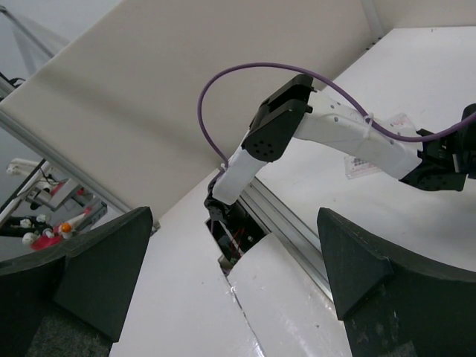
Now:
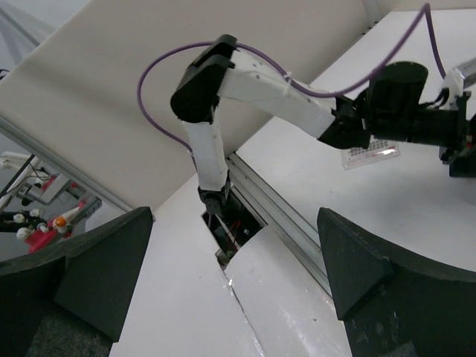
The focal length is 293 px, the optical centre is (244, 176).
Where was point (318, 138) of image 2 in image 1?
moved
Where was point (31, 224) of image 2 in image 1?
[37, 229]
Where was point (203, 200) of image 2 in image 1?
[207, 207]
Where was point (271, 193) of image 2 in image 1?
[275, 201]
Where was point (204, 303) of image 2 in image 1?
[206, 309]
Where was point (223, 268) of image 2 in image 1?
[226, 274]
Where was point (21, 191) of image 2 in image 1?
[30, 195]
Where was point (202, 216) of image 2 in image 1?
[206, 222]
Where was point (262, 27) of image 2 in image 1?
[269, 41]
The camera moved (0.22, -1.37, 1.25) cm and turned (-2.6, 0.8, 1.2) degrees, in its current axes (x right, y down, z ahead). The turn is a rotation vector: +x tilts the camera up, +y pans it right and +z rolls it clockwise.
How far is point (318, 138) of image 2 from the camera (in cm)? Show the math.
Same point in image 1: it moved, so can't triangulate
Depth by eye ≈ 47.9 cm
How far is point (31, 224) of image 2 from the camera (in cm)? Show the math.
Same point in image 1: (37, 229)
Lens distortion: small
Corrected for the turn = (37, 229) rotated by (2.6, -0.8, -1.2) degrees = (33, 220)
Parallax in y = 220 − 224 = -4 px, too small to triangulate
Depth by eye ≈ 131.5 cm
